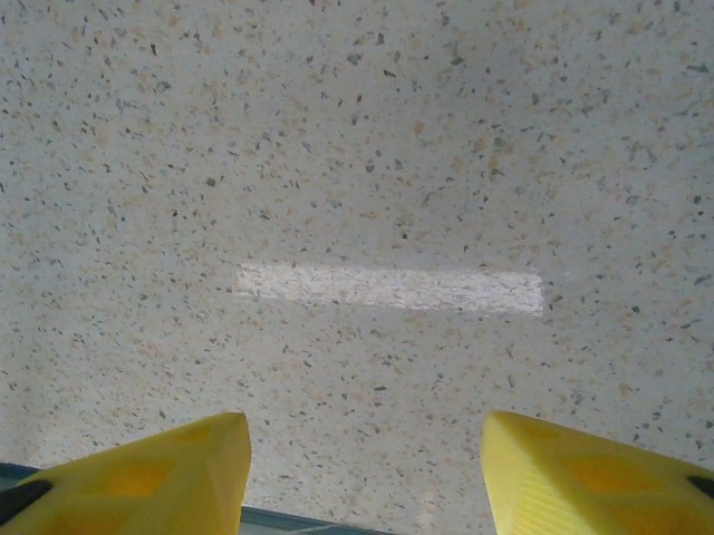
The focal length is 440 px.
From the camera, how far is the surface at x=34, y=184? I need it in metres. Tell me briefly.
0.187 meters from the camera.
How far do you reckon the surface at x=345, y=428 is from the surface at x=291, y=176? I need it in metres. Tell me briefly.
Approximately 0.120 meters.
How far from the camera would you say the surface at x=296, y=430 is? I need it in metres. Tell me briefly.
0.215 meters, roughly.
